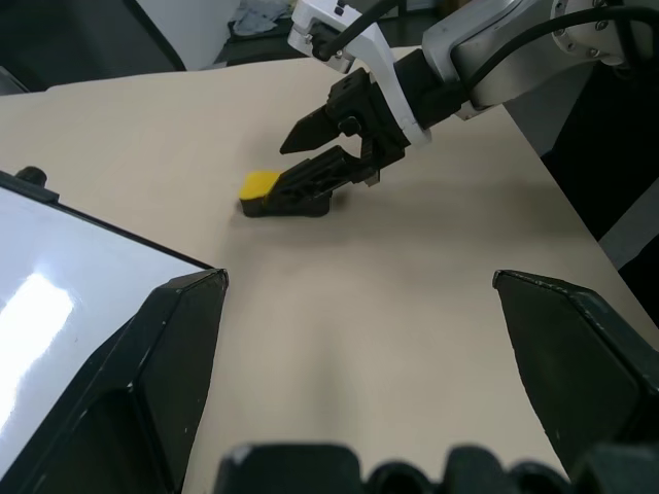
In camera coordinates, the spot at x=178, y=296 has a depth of 0.073 meters.
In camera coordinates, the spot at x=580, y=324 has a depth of 0.070 meters.
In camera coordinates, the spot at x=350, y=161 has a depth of 0.263 meters.
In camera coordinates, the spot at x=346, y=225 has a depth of 0.291 meters.
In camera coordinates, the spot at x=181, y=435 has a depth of 0.071 meters.
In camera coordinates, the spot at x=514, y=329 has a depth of 0.093 meters.
